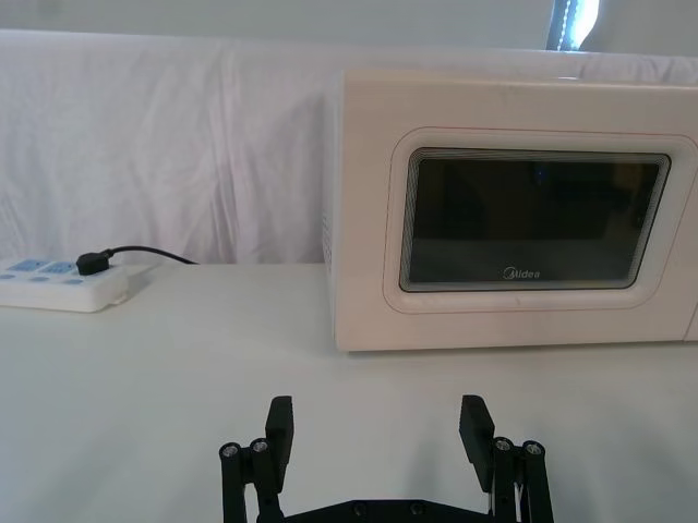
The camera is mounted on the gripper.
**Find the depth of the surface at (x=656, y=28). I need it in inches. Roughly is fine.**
34

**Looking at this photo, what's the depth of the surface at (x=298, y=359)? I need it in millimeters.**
401

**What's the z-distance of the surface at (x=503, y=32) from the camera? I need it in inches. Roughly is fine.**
33

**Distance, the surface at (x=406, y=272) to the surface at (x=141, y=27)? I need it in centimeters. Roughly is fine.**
70

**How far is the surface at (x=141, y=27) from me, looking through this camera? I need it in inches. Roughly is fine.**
29

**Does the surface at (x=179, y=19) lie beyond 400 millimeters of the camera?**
Yes

